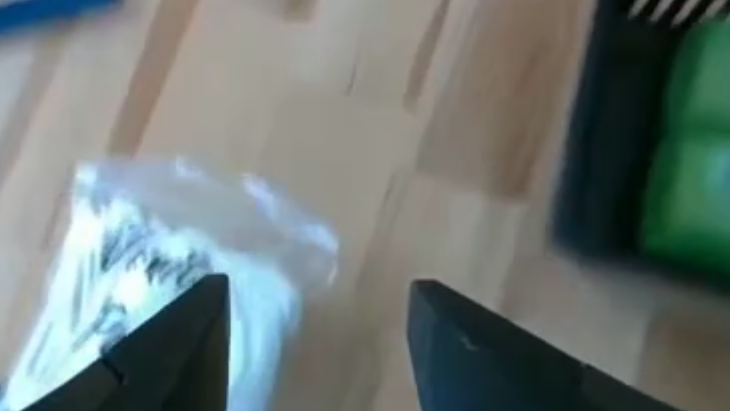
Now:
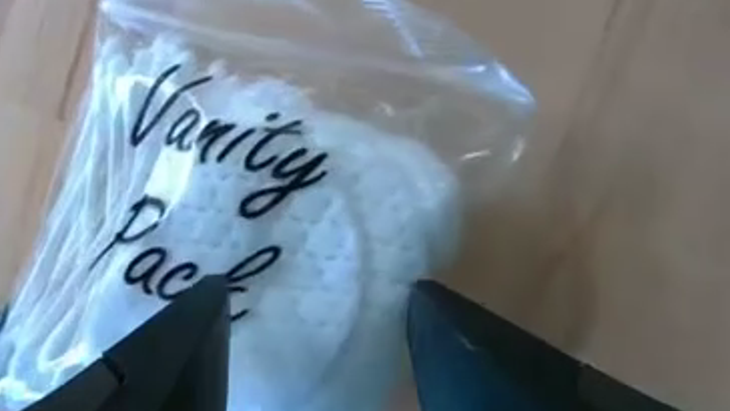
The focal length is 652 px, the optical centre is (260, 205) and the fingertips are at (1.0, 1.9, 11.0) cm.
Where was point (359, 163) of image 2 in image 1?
[244, 282]
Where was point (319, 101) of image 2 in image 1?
[218, 246]
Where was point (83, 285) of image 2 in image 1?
[66, 363]
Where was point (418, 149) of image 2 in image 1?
[276, 274]
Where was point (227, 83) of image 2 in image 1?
[162, 232]
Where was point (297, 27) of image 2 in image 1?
[206, 200]
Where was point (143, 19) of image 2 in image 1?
[107, 189]
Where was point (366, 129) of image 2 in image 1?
[246, 262]
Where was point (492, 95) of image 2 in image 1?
[317, 244]
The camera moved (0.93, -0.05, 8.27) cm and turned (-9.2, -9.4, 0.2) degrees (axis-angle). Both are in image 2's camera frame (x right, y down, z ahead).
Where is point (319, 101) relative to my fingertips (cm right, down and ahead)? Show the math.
In image 1: (218, 246)
Lens distortion: small
Without the rotation = (218, 246) rotated by (9.2, 9.4, -0.2) degrees = (325, 141)
Disparity in y = 141 - 101 = 40 px
Pixels from centre = 141 - 205 = -64 px
Depth = (focal length * move down - pixels from centre * move ahead) / disparity = (652 * (-0.05) - (-64) * 8.27) / 40 = (-32.6 - (-529.28)) / 40 = 496.68 / 40 = 12.4 cm
Right of the camera = (x - centre x) * depth / focal length = (319 - 260) * 12.4 / 652 = 1.1 cm
Down from the camera = (y - centre y) * depth / focal length = (101 - 205) * 12.4 / 652 = -2.0 cm
Offset = (right, down, depth) - fingertips = (1.1, -2.0, 12.4) - (1.0, 1.9, 11.0) = (0.1, -3.9, 1.4) cm
Between the fingers? no
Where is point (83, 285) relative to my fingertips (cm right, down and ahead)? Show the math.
In image 1: (66, 363)
Lens distortion: small
Without the rotation = (66, 363) rotated by (9.2, 9.4, -0.2) degrees = (182, 252)
Disparity in x = 182 - 83 = 99 px
Pixels from centre = 182 - 260 = -78 px
Depth = (focal length * move right - pixels from centre * move ahead) / disparity = (652 * 0.93 - (-78) * 8.27) / 99 = (606.36 - (-645.06)) / 99 = 1251.42 / 99 = 12.6 cm
Right of the camera = (x - centre x) * depth / focal length = (83 - 260) * 12.6 / 652 = -3.4 cm
Down from the camera = (y - centre y) * depth / focal length = (285 - 205) * 12.6 / 652 = 1.5 cm
Offset = (right, down, depth) - fingertips = (-3.4, 1.5, 12.6) - (1.0, 1.9, 11.0) = (-4.4, -0.4, 1.6) cm
Between the fingers? no
